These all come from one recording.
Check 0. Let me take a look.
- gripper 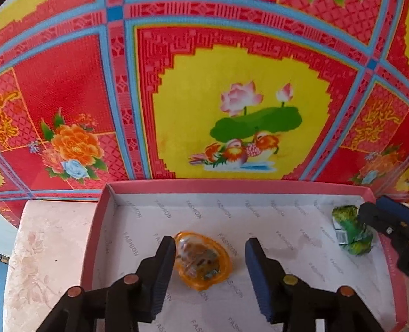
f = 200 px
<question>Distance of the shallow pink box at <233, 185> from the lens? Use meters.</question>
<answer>0.161m.</answer>
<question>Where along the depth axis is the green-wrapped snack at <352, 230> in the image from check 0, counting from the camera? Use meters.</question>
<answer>0.137m.</answer>
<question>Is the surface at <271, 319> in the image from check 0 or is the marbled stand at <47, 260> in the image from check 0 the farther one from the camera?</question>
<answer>The marbled stand at <47, 260> in the image from check 0.</answer>
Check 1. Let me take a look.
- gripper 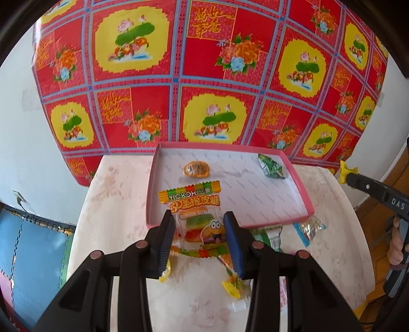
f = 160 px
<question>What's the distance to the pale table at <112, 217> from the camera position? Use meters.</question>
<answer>0.207m.</answer>
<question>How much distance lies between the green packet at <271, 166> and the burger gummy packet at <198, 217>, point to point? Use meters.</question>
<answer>0.235m.</answer>
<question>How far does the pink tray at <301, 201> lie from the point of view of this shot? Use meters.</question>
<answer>0.256m.</answer>
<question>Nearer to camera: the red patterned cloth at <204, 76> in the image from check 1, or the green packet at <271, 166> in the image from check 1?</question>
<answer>The red patterned cloth.</answer>
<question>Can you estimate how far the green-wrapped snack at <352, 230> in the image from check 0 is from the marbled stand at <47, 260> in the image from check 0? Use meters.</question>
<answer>0.284m.</answer>
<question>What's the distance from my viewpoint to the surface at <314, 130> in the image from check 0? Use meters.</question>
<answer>0.123m.</answer>
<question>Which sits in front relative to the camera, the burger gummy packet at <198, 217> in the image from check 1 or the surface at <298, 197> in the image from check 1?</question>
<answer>The burger gummy packet at <198, 217> in the image from check 1.</answer>
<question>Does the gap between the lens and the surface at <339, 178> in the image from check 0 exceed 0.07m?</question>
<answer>Yep.</answer>
